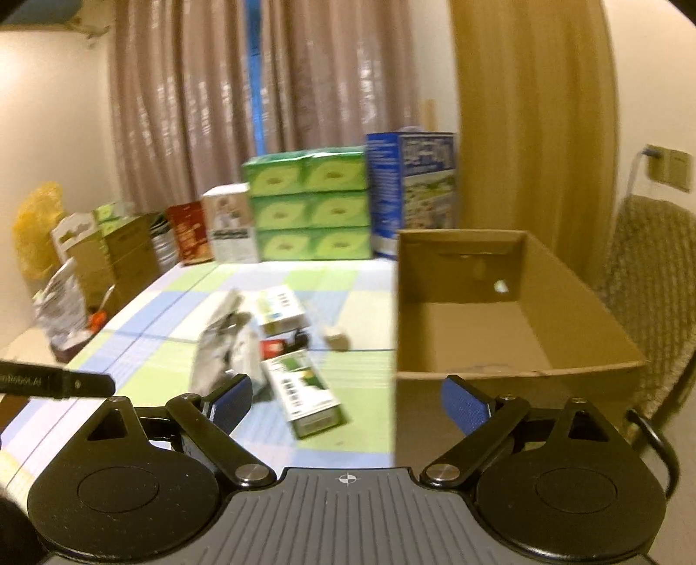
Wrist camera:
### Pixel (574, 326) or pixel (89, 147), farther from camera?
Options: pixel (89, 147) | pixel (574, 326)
pixel (89, 147)

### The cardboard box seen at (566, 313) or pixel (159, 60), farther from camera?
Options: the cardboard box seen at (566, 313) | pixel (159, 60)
pixel (159, 60)

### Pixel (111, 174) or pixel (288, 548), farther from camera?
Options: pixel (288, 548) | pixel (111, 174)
pixel (111, 174)

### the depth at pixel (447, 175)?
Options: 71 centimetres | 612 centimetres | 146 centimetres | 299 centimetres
71 centimetres

